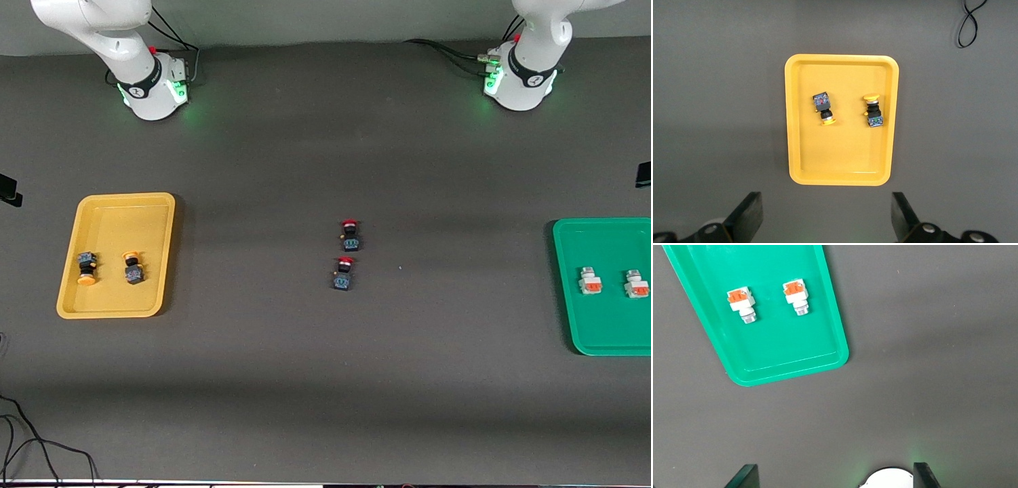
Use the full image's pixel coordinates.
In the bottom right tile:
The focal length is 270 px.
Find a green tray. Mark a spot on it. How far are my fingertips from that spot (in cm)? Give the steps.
Where the fingertips would meet: at (837, 481), depth ≈ 16.4 cm
Green tray: at (769, 343), depth ≈ 56.7 cm
Forward = object depth − fingertip depth = 56.7 − 16.4 = 40.3 cm
Right of the fingertips ≈ -16.8 cm
Down from the fingertips ≈ -14.1 cm
Total distance = √(forward² + right² + down²) = √(40.3² + (-16.8)² + (-14.1)²) = 45.9 cm
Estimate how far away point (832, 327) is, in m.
0.545
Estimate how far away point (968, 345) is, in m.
0.572
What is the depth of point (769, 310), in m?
0.535
